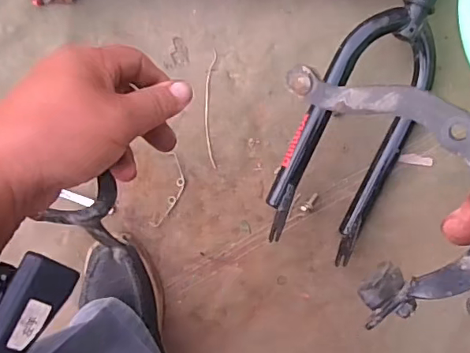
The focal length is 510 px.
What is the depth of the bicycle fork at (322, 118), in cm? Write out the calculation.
Opposite edges: (392, 9), (276, 241)
True size ≈ 31.4 cm
Size in pixels = √((392 − 276)² + (241 − 9)²) = 259 px
Depth = focal length × true size ÷ size in pixels = 510 × 31.4 ÷ 259 = 61.8 cm
